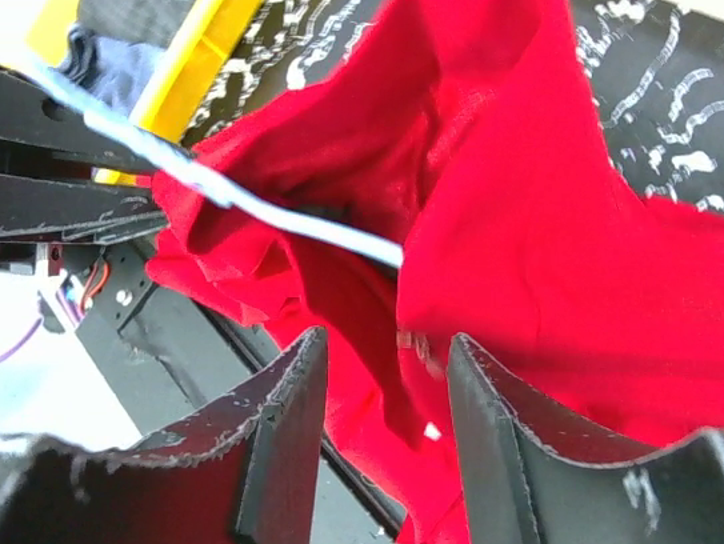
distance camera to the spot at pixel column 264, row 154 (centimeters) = 17.2
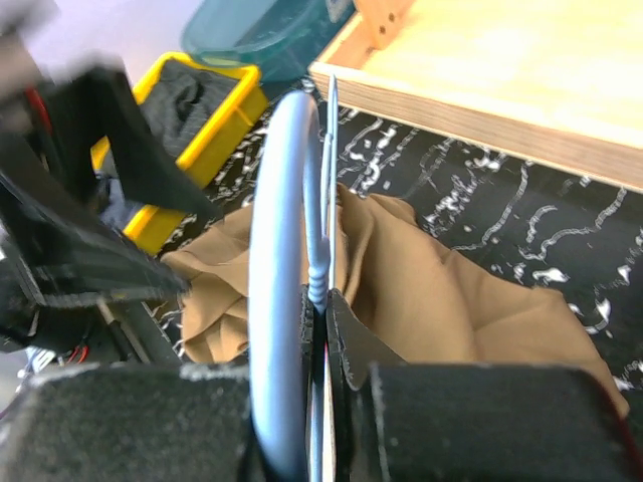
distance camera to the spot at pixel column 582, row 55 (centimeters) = 39.5
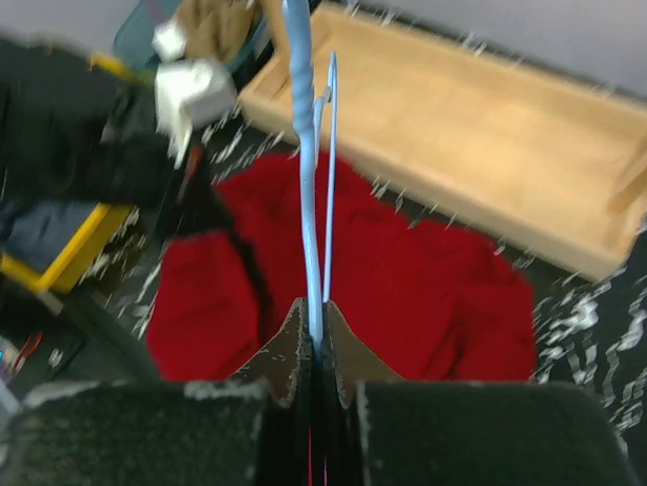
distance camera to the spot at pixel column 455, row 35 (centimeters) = 70.7
